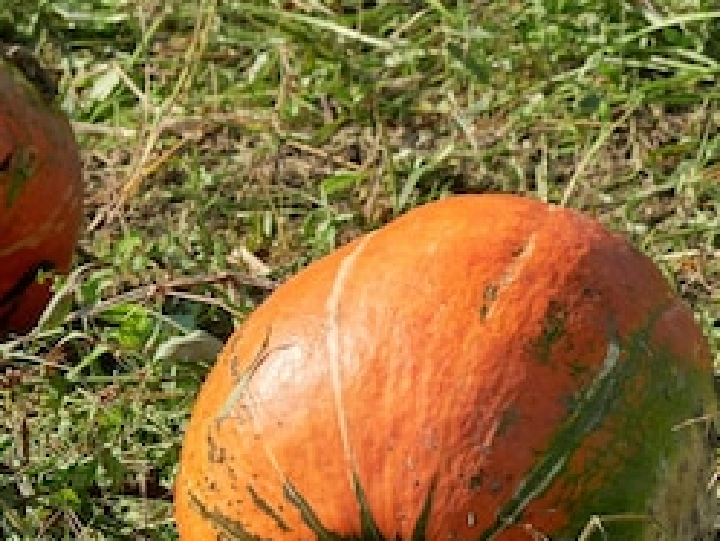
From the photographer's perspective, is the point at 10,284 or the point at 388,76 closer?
the point at 10,284

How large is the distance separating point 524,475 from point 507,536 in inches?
3.2

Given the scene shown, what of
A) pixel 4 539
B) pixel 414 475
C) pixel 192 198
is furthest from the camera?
pixel 192 198

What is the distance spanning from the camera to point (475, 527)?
313 centimetres

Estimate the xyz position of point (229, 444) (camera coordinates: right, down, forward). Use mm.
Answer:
(-172, 230, 3286)

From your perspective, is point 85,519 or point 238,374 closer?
point 238,374

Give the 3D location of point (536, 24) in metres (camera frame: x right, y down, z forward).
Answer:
(0.42, -0.59, 6.06)

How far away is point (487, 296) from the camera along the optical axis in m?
3.26

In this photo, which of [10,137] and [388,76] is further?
[388,76]

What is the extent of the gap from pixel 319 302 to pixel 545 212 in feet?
1.17

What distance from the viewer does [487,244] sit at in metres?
3.35

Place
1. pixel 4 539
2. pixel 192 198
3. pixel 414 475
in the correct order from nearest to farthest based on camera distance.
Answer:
pixel 414 475
pixel 4 539
pixel 192 198

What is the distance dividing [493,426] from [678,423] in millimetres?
289

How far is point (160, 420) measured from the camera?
4264mm

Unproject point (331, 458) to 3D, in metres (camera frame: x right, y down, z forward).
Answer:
(-0.04, 0.24, 3.18)

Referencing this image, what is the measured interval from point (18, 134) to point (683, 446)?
1.60m

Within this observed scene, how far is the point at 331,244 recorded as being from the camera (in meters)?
5.12

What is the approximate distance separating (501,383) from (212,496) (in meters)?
0.42

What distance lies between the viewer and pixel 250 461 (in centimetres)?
325

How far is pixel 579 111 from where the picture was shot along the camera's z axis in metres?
5.74

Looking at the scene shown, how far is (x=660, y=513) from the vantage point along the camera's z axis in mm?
3235

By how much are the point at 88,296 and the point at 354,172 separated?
893 millimetres

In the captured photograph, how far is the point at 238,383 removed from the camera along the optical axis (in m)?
3.33
